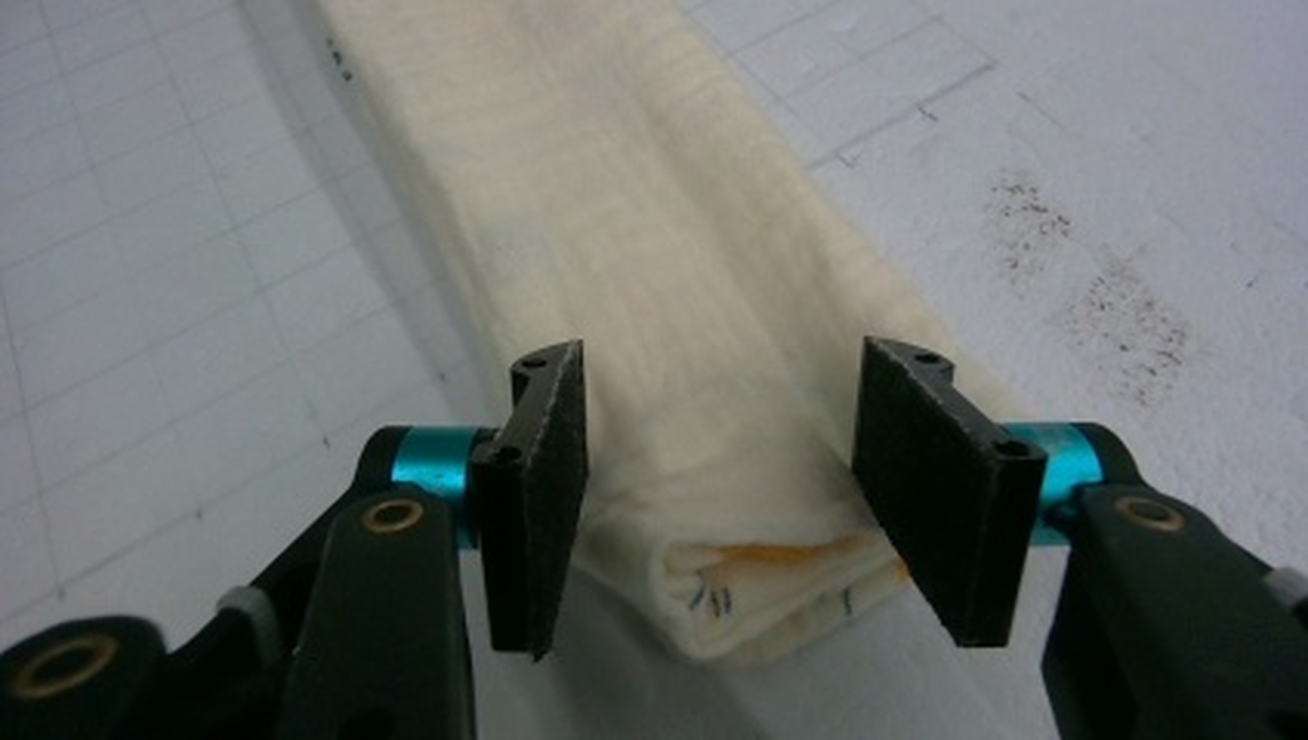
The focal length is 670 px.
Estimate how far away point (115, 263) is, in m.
0.14
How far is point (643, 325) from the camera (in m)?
0.11
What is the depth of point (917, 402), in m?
0.08
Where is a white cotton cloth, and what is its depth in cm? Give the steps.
Location: (643, 235)
Edge pixels: (488, 358), (821, 197)
Size in the image = sqrt((821 - 488)**2 + (358 - 197)**2) = 370 px
True size ~ 6.6 cm
Depth = focal length * true size / size in the image = 670 * 6.6 / 370 = 12.0 cm
